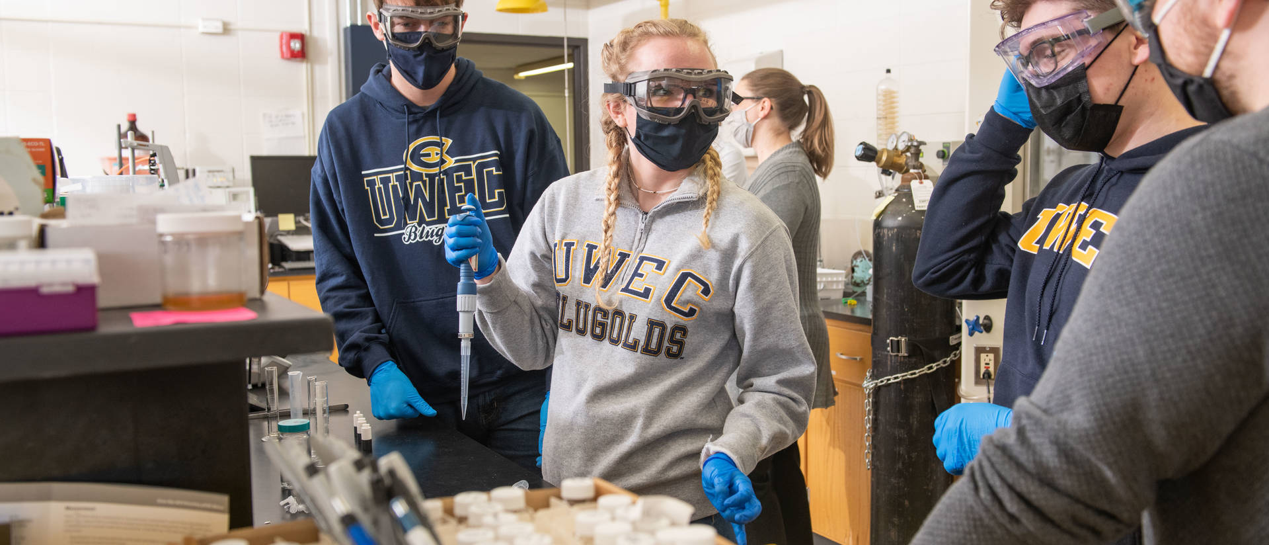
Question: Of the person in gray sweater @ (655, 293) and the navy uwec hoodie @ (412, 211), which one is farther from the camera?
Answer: The navy uwec hoodie.

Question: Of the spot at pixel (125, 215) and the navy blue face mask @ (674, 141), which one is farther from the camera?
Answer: The navy blue face mask @ (674, 141).

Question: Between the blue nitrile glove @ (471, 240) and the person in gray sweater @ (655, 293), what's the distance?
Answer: Around 0.28 meters.

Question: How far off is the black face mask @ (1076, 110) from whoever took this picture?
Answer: Around 1.75 meters.

